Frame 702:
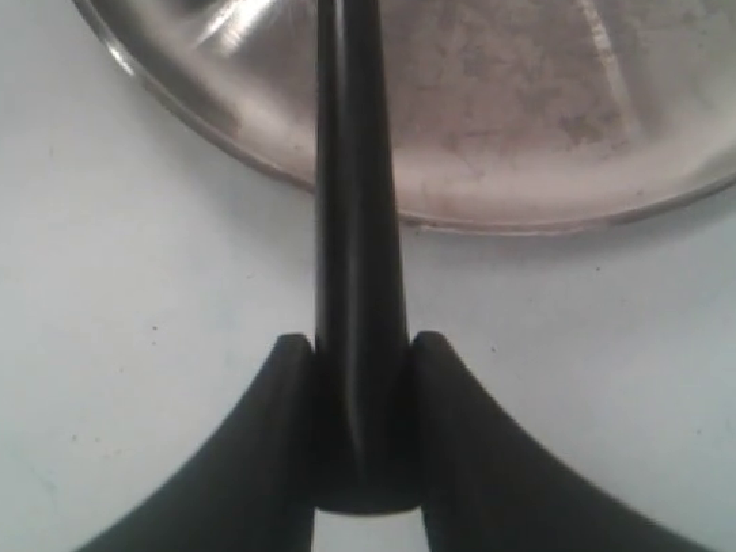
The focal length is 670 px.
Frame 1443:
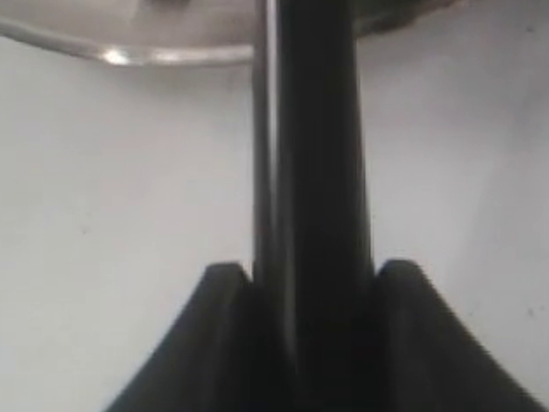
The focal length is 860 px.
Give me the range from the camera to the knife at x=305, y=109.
119mm
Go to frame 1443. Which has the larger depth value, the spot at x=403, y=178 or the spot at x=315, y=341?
the spot at x=403, y=178
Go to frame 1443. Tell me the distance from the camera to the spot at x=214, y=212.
184mm
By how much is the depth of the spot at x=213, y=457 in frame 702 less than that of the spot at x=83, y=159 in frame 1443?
112mm
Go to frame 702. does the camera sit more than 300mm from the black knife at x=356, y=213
no
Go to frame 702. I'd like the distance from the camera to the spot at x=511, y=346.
188mm
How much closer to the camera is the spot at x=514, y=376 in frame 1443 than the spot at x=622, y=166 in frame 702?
27mm
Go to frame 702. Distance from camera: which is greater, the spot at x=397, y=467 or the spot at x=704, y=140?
the spot at x=704, y=140
